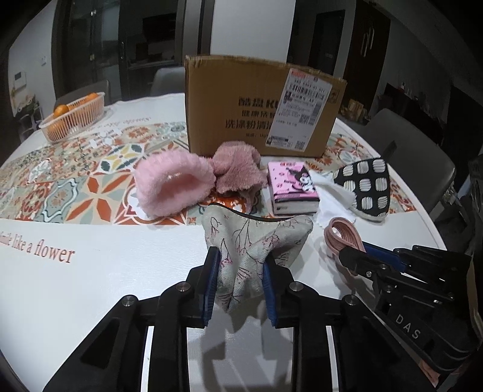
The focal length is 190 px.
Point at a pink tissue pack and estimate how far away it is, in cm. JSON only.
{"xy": [293, 184], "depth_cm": 20.3}
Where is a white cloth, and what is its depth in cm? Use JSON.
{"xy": [332, 199], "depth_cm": 21.4}
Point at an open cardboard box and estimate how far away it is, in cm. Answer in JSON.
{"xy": [260, 105], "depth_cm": 22.3}
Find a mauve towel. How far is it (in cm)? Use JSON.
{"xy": [238, 172], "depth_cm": 17.6}
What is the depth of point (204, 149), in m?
0.264
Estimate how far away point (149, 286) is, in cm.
13.8
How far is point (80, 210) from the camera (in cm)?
18.1
